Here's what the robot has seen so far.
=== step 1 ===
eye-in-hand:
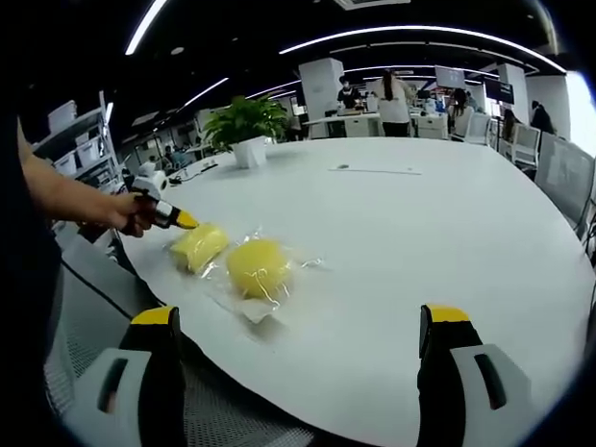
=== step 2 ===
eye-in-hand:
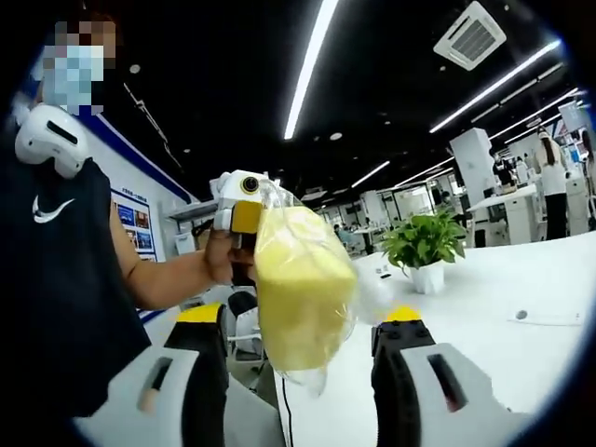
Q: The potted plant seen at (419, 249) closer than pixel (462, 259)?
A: yes
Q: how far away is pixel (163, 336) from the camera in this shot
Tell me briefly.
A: Approximately 1.291 m.
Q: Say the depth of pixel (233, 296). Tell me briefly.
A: It's roughly 1.466 m from the lens.
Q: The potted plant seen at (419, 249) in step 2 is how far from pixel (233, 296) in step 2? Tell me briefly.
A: approx 1.414 m
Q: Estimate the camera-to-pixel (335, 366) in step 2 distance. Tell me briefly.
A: It's 0.413 m away.
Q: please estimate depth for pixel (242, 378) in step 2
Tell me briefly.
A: About 1.095 m.
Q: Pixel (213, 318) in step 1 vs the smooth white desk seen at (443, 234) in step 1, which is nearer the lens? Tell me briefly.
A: Pixel (213, 318) in step 1 is closer.
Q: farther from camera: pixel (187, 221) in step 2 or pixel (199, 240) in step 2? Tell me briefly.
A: Pixel (187, 221) in step 2, by depth.
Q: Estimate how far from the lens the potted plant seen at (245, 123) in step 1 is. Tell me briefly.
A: About 0.731 m.
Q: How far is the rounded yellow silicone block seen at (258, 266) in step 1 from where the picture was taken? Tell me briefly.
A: That's 0.229 m.
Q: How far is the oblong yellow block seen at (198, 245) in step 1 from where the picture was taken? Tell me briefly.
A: It's about 0.319 m away.
